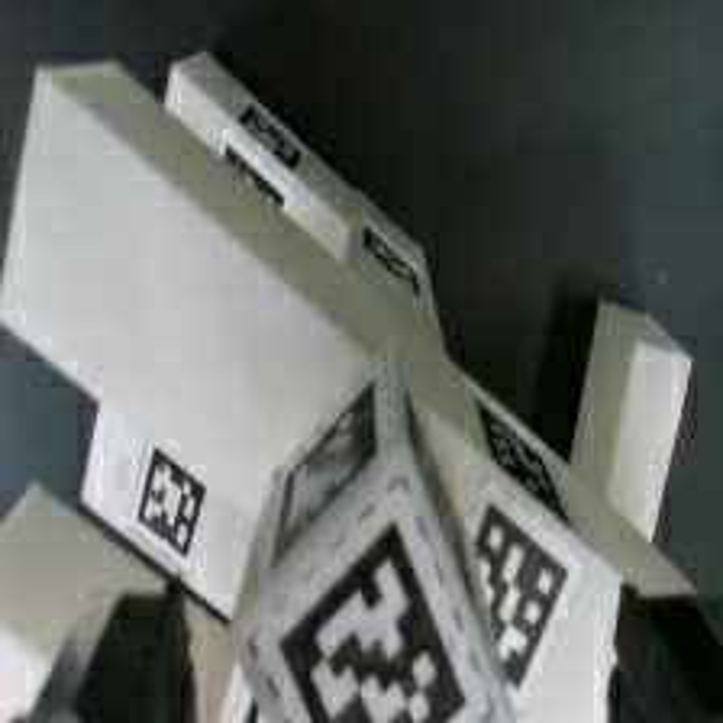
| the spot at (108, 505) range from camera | 18.9 centimeters |
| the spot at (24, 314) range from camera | 10.2 centimeters |
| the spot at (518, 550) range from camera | 11.0 centimeters |
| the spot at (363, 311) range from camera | 11.7 centimeters |
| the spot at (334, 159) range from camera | 19.2 centimeters |
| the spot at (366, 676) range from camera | 7.6 centimeters |
